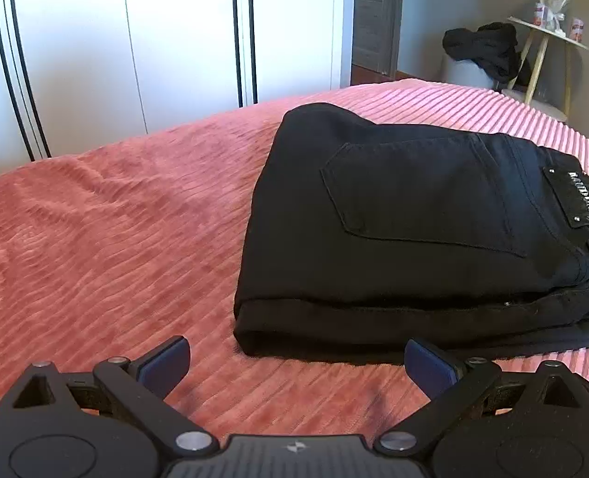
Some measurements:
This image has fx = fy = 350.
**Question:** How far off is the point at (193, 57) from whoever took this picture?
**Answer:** It's about 41.1 in away.

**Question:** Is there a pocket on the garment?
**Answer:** Yes, a stitched pocket is visible on it.

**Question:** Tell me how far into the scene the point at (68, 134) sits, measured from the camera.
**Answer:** The point at (68, 134) sits about 37.3 in away.

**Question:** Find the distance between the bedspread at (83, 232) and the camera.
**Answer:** Maybe 10.7 in.

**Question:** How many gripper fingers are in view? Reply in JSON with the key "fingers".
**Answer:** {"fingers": 2}

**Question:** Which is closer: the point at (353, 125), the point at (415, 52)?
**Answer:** The nearer one is the point at (353, 125).

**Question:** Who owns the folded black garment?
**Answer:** The photo doesn't show who owns it.

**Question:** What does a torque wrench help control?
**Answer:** How tightly a bolt is turned

